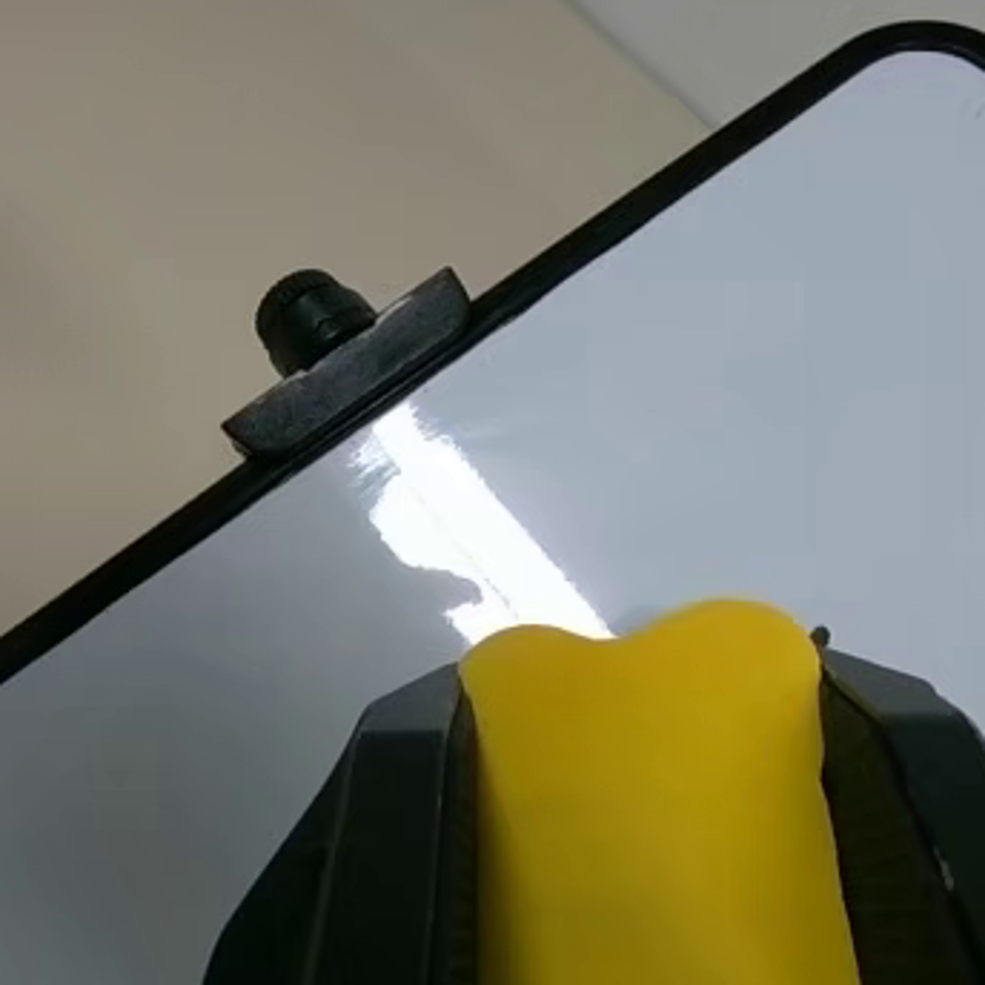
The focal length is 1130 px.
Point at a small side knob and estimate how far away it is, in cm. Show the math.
Position in the image: (304, 313)
Edge pixels: (265, 345), (347, 287)
Apparent size = √((347 - 265)² + (345 - 287)²) = 100 px
Physical size ≈ 1.2 cm
Distance = focal length × physical size / apparent size = 1130 × 1.2 / 100 = 13.6 cm
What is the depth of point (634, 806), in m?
0.088
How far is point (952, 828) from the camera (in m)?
0.072
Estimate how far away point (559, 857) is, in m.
0.087
